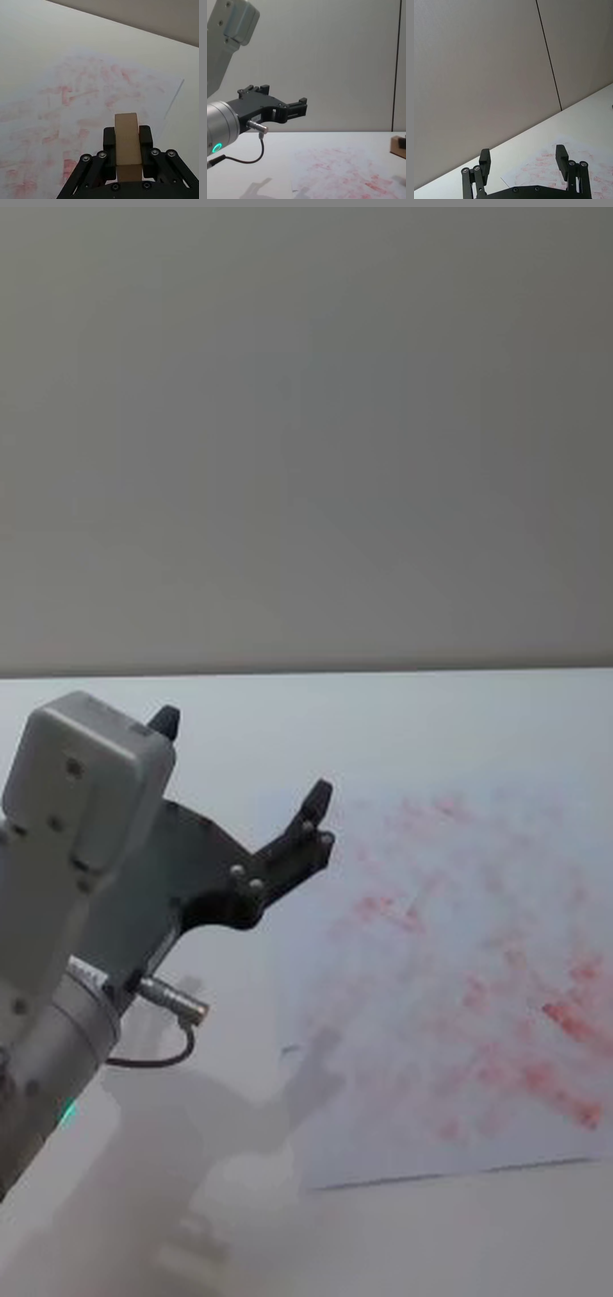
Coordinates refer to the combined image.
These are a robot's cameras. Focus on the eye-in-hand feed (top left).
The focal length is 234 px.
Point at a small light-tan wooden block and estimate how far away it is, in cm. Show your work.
Pixel: (127, 147)
Edges: (115, 148), (140, 146)
Apparent span = sqrt((140 - 115)^2 + (148 - 146)^2) = 25 px
Physical span ≈ 1.6 cm
Distance = focal length * physical span / apparent span = 234 * 1.6 / 25 = 15.0 cm
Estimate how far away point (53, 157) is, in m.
0.255
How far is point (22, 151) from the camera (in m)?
0.259
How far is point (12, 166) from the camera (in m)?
0.244
